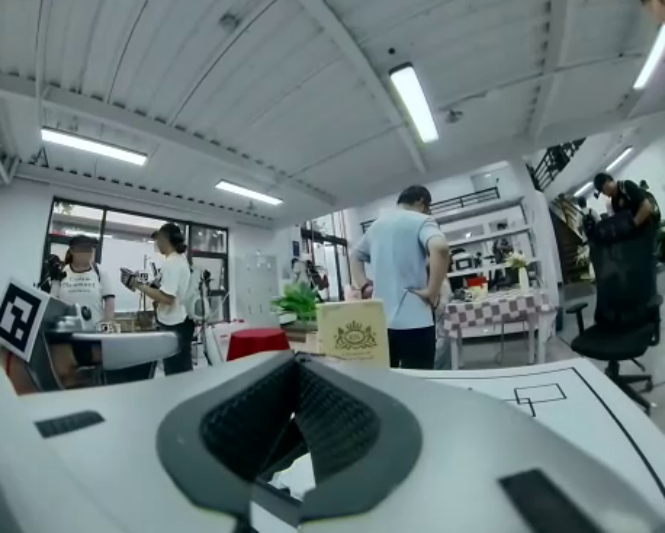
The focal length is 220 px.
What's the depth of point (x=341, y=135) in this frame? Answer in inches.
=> approximately 100.2 in
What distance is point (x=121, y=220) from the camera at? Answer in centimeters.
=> approximately 275.5 cm
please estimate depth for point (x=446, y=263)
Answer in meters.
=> approximately 1.054 m
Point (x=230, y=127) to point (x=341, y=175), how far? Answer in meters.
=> approximately 2.055 m
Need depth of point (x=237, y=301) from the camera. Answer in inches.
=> approximately 171.8 in
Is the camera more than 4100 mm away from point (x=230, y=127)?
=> no
